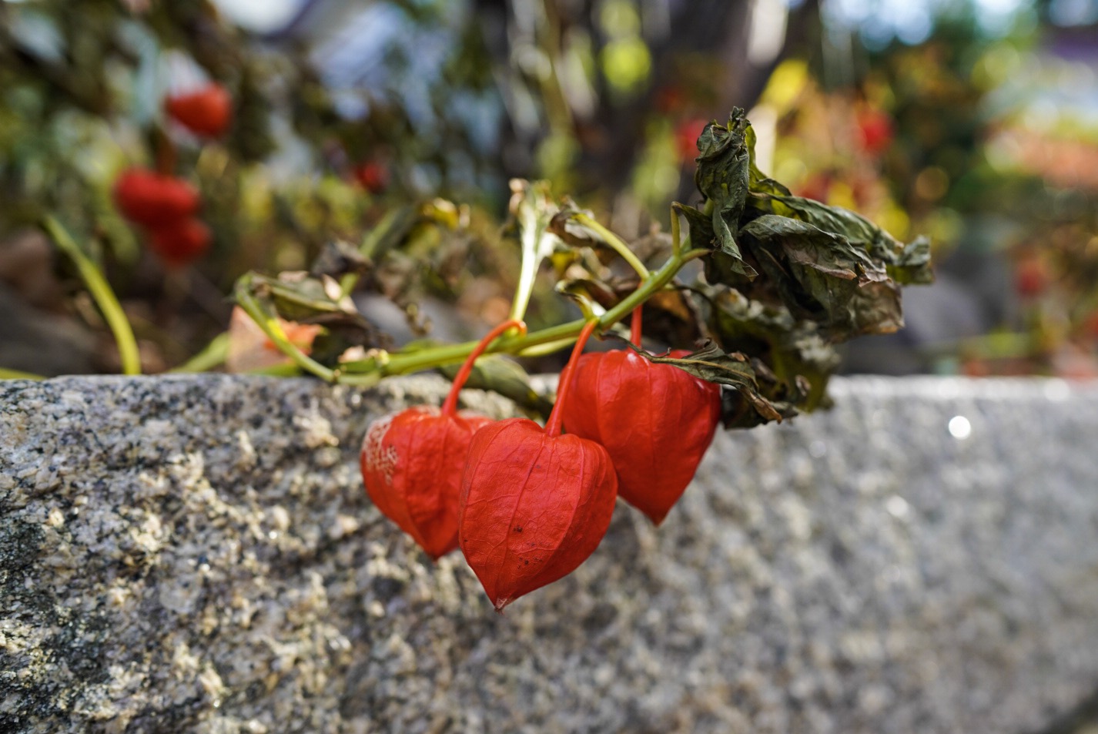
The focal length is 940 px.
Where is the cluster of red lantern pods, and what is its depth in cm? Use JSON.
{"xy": [543, 469], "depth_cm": 25.3}
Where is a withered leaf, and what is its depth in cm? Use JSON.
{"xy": [721, 189], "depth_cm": 26.4}
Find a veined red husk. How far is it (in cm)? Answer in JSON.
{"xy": [533, 505], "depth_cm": 25.2}
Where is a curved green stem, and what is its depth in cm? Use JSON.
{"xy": [531, 339], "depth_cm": 30.8}
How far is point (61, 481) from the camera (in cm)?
28.1
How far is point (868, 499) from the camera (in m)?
0.515
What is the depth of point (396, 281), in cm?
34.7
